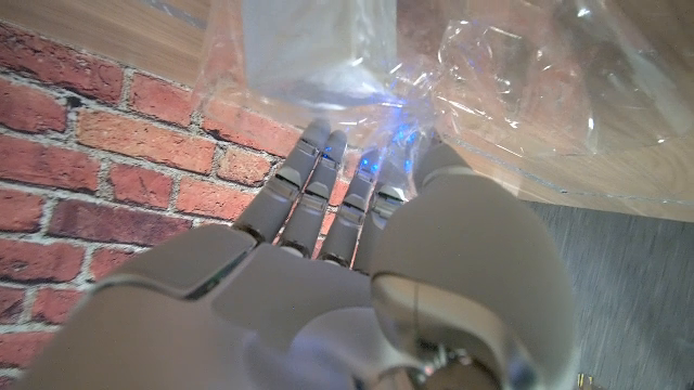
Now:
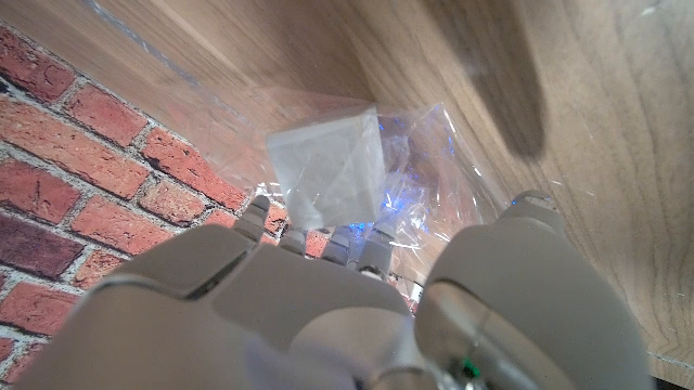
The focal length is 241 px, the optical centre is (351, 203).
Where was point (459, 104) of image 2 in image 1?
out of view
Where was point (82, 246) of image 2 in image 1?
[191, 221]
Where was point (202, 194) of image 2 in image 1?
[264, 152]
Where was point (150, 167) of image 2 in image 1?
[214, 139]
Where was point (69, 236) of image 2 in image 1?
[179, 215]
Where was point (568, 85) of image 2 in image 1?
out of view
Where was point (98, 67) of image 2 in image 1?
[136, 53]
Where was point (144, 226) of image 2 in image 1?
[228, 194]
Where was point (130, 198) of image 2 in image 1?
[209, 172]
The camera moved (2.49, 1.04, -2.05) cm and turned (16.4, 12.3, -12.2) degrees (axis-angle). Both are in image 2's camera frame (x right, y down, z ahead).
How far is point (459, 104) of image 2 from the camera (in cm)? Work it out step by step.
Same point in image 1: out of view, so can't triangulate
Depth by eye ≈ 13.0 cm
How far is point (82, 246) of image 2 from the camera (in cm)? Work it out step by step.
Same point in image 1: (191, 221)
Lens distortion: small
Corrected for the turn = (191, 221) rotated by (-16.4, -12.3, 12.2) degrees = (83, 254)
Parallax in y = 254 - 246 = 8 px, too small to triangulate
Depth by eye ≈ 37.7 cm
